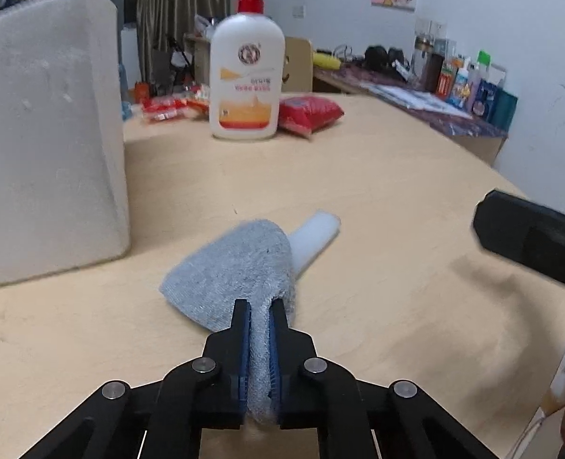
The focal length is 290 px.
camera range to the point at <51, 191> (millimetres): 117
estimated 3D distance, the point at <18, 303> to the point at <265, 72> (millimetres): 302
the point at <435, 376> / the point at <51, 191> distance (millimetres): 232
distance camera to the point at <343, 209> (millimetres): 242
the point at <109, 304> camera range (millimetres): 142
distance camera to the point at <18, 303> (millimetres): 124
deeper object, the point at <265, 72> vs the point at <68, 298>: point at <265, 72>
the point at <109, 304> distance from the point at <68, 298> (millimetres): 30
